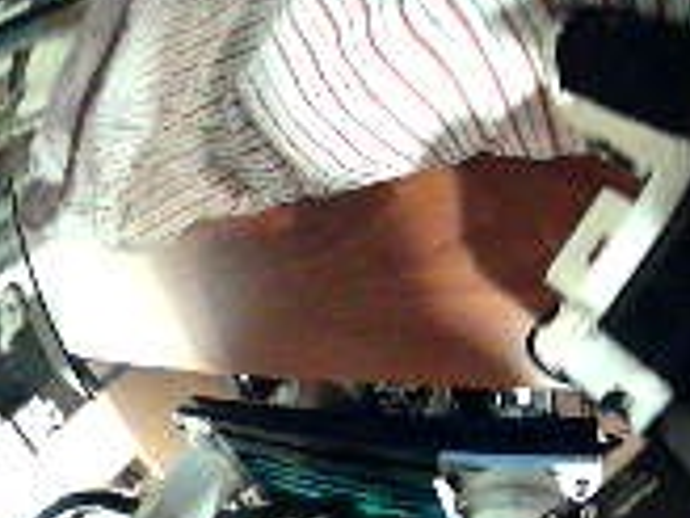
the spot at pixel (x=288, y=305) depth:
16 centimeters.
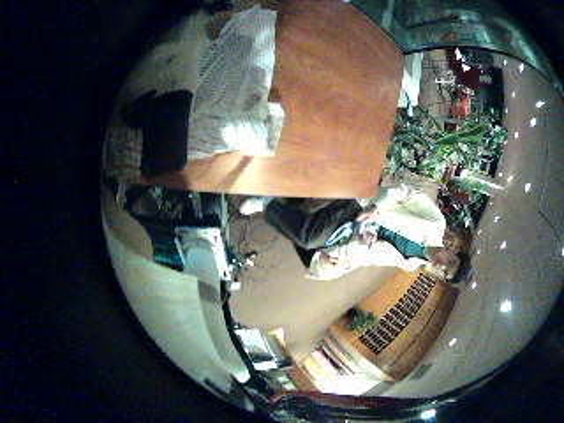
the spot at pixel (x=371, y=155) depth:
41 centimeters.
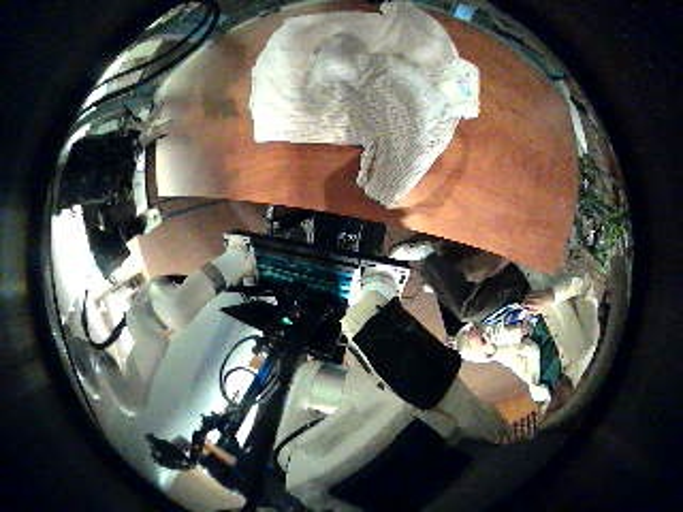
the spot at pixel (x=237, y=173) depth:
34 centimeters.
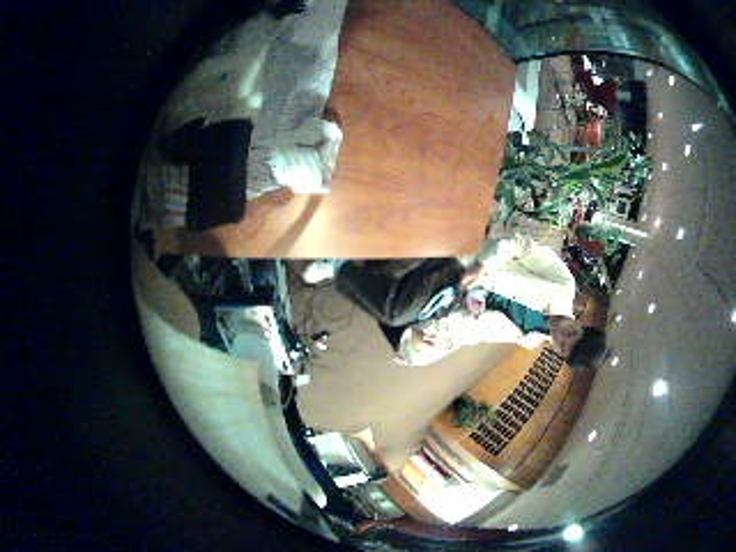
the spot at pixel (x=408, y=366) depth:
167 centimeters.
